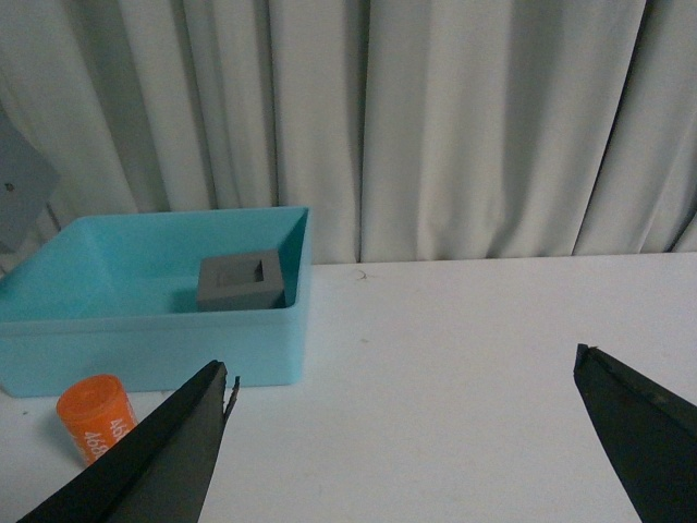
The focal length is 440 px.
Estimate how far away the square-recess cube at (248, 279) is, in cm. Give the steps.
True size ≈ 8.9 cm
Edge pixels: (198, 282), (282, 278)
Apparent size = √((282 − 198)² + (282 − 278)²) = 84 px
Depth = focal length × true size ÷ apparent size = 440 × 8.9 ÷ 84 = 46.6 cm
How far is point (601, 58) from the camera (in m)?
0.486
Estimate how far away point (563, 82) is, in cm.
50.5
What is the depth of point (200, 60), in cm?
49.1
